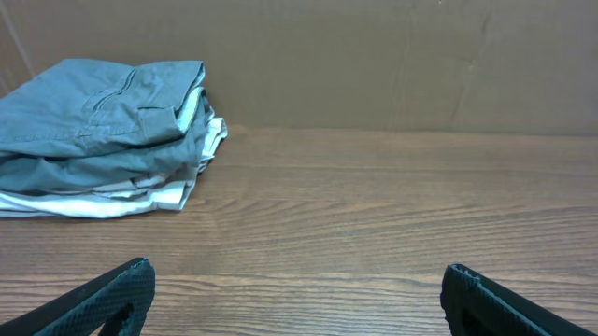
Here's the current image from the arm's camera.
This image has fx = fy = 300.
The grey garment located at [92, 134] sits on which side of the fingers, left or right?
A: right B: left
B
What is the remaining forward travel for the fingers to reach the grey garment located at [92, 134]?
A: 24.9 centimeters B: 13.4 centimeters C: 7.2 centimeters D: 46.1 centimeters
A
